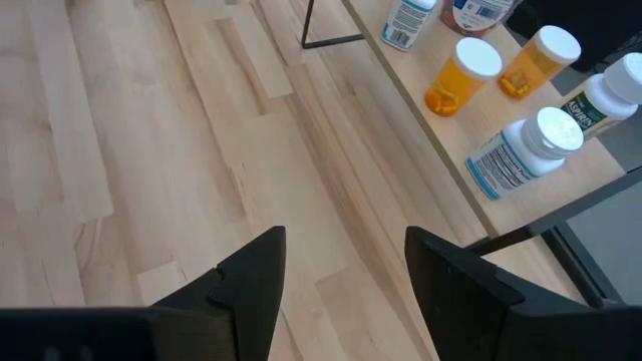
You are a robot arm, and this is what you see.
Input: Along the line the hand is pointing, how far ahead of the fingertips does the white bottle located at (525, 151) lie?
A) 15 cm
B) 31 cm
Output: A) 15 cm
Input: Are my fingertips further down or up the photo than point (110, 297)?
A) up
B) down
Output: A) up
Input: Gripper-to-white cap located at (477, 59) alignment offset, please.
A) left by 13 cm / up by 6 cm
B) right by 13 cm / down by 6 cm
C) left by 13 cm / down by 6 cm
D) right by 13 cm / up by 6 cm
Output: D) right by 13 cm / up by 6 cm
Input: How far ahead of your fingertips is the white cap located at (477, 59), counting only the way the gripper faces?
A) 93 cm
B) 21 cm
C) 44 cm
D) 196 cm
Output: B) 21 cm
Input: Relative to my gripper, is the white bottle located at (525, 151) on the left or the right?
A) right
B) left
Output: A) right
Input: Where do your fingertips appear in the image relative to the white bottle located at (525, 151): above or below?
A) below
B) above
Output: A) below
